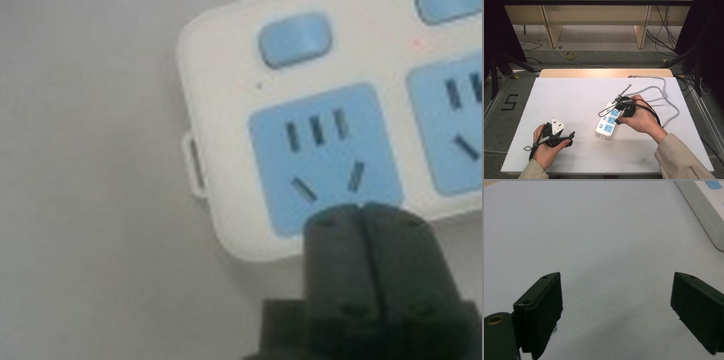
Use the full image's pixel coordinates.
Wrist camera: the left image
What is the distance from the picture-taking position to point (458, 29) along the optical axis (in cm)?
17.5

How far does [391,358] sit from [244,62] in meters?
0.120

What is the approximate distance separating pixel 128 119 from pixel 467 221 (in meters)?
0.108

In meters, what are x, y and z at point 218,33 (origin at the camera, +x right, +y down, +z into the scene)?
(-0.006, -0.039, 0.189)

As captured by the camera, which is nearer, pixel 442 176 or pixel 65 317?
pixel 442 176

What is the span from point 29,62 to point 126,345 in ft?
0.313

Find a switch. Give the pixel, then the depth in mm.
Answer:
(294, 36), 182 mm

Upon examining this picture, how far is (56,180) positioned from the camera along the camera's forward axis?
0.732 ft

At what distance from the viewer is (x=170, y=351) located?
209 millimetres

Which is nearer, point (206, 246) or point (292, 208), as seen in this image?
point (292, 208)

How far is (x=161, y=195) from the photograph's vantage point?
0.216 meters

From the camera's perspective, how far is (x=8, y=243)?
0.223 m

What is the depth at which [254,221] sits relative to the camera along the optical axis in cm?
18.0

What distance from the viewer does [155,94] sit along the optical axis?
0.221 meters

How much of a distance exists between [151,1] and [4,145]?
0.065 m

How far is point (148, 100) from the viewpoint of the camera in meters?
0.221

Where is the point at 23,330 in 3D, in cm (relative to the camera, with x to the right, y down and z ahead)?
(-6.7, 4.7, 21.9)

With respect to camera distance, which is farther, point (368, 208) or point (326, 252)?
point (368, 208)
